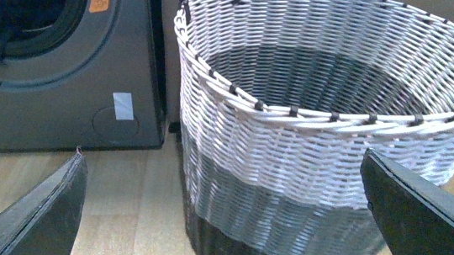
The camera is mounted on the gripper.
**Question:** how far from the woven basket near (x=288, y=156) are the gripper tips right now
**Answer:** 0.242m.

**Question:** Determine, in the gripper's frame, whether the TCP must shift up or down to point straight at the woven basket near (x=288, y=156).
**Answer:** Down.

